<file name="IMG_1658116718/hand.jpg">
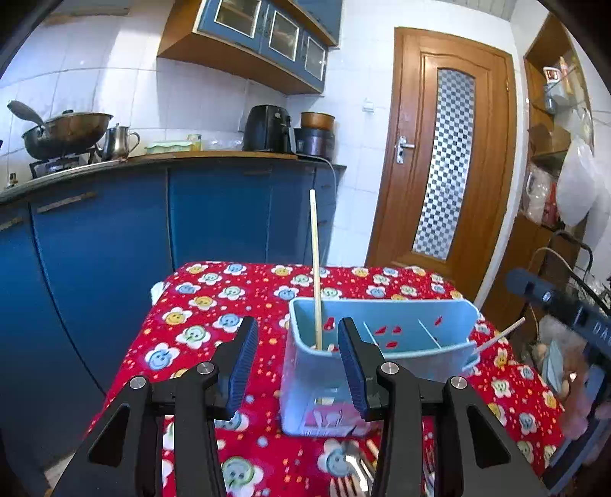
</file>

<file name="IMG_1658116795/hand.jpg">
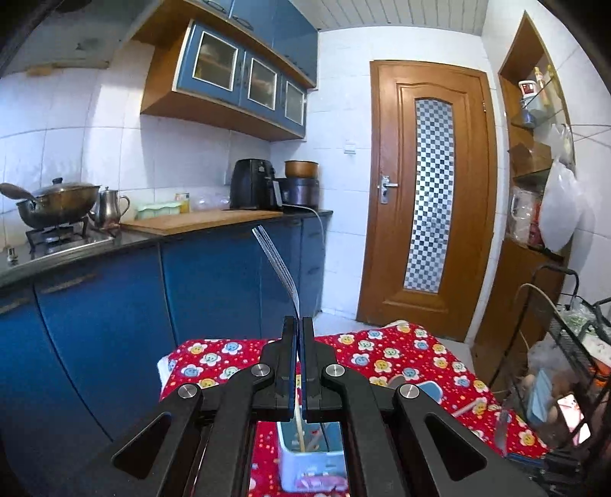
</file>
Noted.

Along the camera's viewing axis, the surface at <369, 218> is 149.0 cm out.
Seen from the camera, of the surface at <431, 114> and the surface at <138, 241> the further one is the surface at <431, 114>.
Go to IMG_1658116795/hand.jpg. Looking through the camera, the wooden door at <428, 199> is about 129.2 cm away.
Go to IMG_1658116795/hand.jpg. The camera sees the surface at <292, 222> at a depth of 120.5 cm.
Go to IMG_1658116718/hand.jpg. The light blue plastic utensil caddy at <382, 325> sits 19.8 cm from the camera.
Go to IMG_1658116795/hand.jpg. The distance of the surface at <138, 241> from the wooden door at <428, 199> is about 149.2 cm.
